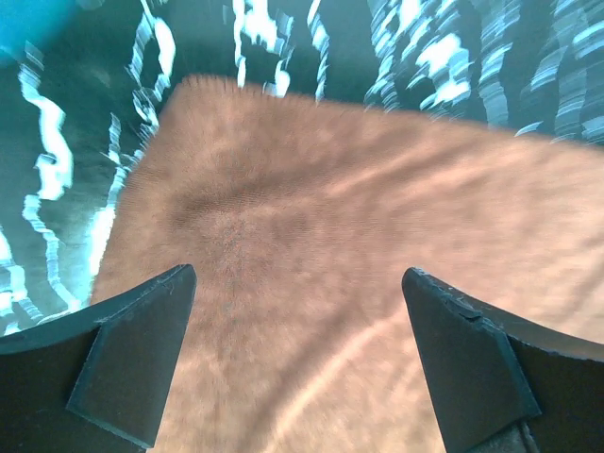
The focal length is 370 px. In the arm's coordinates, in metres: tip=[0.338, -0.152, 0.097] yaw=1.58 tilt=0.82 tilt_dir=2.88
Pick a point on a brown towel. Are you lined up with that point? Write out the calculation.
Brown towel: at (300, 205)
Where the gripper would land if it went straight down: (260, 248)
Offset right in the picture: about 0.026 m
Offset up in the picture: about 0.028 m
Picture right, in the arm's axes = (cos(yaw), sin(yaw)) = (cos(1.58), sin(1.58)) = (-0.009, 1.000)
Picture up, in the arm's axes = (-sin(yaw), cos(yaw)) = (-1.000, -0.009)
Move = offset right * picture right + offset up * picture up = 0.026 * (-0.009, 1.000) + 0.028 * (-1.000, -0.009) = (-0.028, 0.026) m
New position = tip + move = (0.338, -0.152) + (-0.028, 0.026) = (0.310, -0.126) m
Length of the move = sqrt((-0.028)^2 + 0.026^2) = 0.038 m
Lined up (within 0.02 m)? 0.038 >= 0.02, so no
